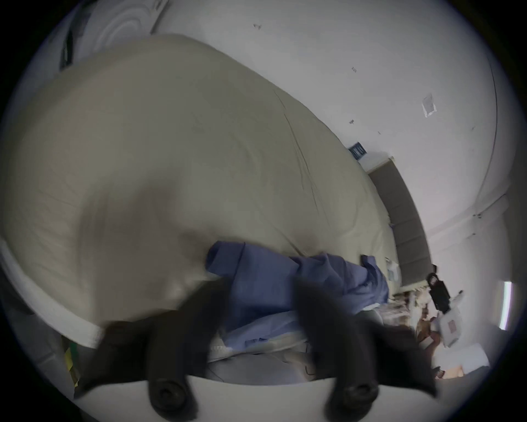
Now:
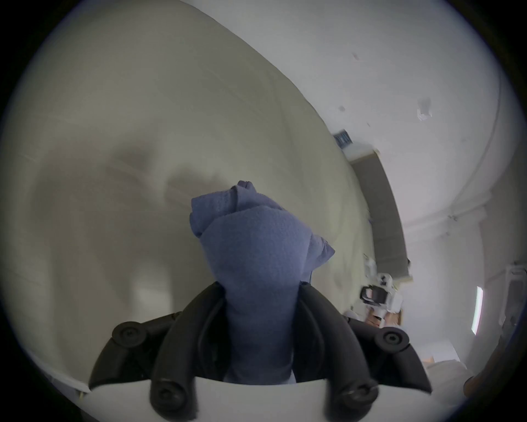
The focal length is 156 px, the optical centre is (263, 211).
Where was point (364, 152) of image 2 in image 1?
[380, 161]
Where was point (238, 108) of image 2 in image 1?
[252, 120]
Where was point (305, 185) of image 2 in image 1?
[314, 180]
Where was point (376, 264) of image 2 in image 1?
[400, 268]
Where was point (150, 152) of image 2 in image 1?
[191, 142]
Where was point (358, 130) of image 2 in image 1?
[370, 140]
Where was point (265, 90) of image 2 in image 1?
[275, 108]
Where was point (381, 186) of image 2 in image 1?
[399, 191]
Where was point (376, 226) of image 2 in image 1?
[398, 232]
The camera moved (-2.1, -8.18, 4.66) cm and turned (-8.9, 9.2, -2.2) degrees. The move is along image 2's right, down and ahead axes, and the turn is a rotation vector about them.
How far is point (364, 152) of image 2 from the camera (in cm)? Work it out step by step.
In image 1: (380, 161)
Lens distortion: too large to triangulate
Estimated depth ≈ 127.9 cm
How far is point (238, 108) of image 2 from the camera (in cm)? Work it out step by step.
In image 1: (252, 120)
Lens distortion: too large to triangulate
Estimated depth ≈ 24.9 cm
